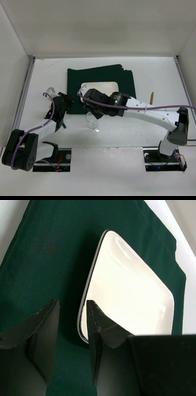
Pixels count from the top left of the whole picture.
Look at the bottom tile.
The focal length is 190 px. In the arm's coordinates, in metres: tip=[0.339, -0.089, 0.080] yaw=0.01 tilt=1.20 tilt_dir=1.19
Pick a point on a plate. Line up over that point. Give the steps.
Plate: at (131, 290)
Where the gripper would land: (31, 306)
Offset right in the image ≈ 0.176 m
Offset up in the image ≈ 0.028 m
Image right, in the arm's axes = (cos(yaw), sin(yaw)) = (cos(0.01), sin(0.01)) = (1.000, 0.010)
Image up, in the arm's axes = (-sin(yaw), cos(yaw)) = (-0.010, 1.000)
Move = offset right * image right + offset up * image up = 0.176 * (1.000, 0.010) + 0.028 * (-0.010, 1.000) = (0.176, 0.030) m
New position = tip + move = (0.339, -0.089) + (0.176, 0.030) = (0.515, -0.059) m
Distance to move = sqrt(0.176^2 + 0.030^2) = 0.179 m
Lined up already (within 0.02 m)? 0.179 >= 0.02, so no
